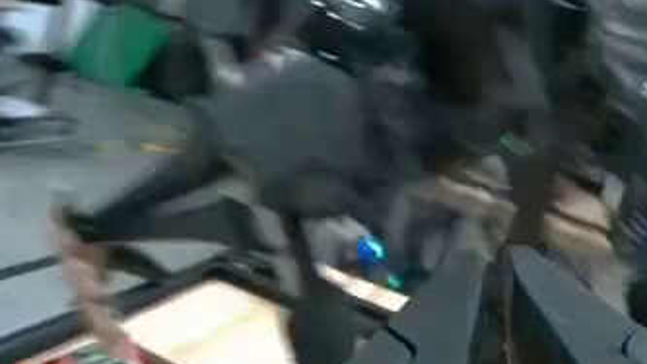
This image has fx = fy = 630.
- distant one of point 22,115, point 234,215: point 22,115
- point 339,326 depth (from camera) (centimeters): 26.6
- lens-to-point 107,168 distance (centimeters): 405.8
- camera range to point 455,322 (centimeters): 7.6
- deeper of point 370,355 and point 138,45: point 138,45
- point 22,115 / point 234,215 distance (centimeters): 417.7
